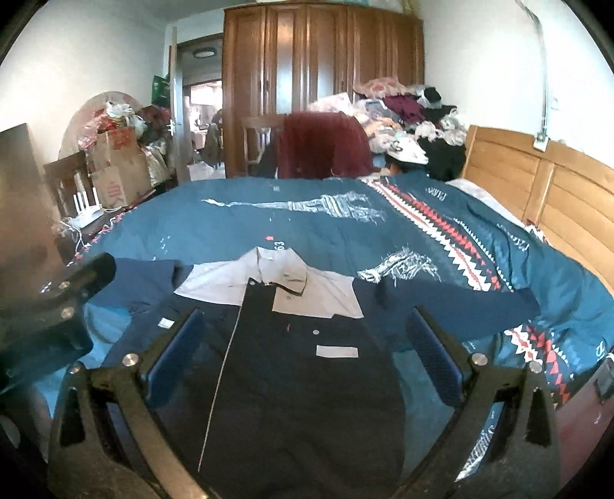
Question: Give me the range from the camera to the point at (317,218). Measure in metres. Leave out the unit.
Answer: 0.86

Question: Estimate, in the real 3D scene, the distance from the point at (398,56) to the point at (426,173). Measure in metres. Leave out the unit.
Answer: 1.34

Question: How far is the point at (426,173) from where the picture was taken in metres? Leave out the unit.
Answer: 1.33

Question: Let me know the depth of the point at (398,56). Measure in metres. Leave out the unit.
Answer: 1.57

